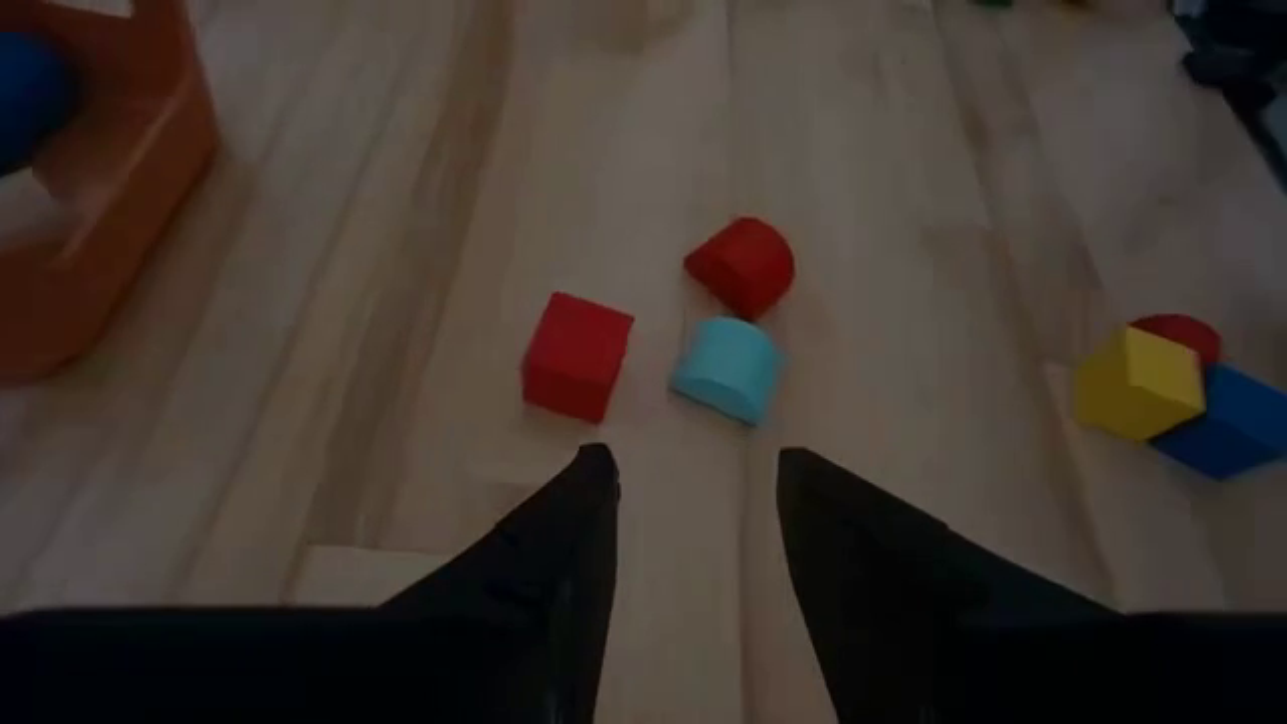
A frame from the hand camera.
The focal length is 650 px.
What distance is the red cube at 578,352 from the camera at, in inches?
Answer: about 8.4 inches
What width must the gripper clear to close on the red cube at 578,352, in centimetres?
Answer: about 3.0 centimetres
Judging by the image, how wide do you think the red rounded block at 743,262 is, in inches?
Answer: about 1.5 inches
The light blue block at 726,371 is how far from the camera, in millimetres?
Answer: about 234 millimetres
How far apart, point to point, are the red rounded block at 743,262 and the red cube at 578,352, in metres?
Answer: about 0.084 metres
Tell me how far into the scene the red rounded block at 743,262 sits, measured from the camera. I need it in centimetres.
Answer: about 25.9 centimetres
